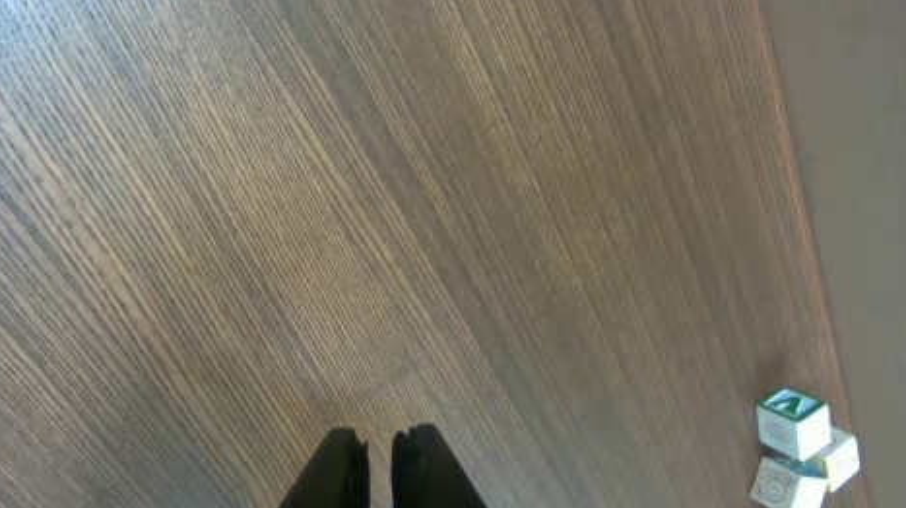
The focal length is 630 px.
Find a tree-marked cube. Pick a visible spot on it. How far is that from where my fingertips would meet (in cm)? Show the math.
Where the fingertips would meet: at (381, 460), depth ≈ 9.5 cm
Tree-marked cube: at (794, 413), depth ≈ 40.1 cm
Forward = object depth - fingertip depth = 40.1 - 9.5 = 30.6 cm
Right of the fingertips ≈ 26.2 cm
Down from the fingertips ≈ 7.9 cm
Straight-line distance = √(forward² + right² + down²) = √(30.6² + 26.2² + 7.9²) = 41.1 cm
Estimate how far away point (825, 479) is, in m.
0.414
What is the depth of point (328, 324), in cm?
28.4
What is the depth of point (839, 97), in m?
0.358
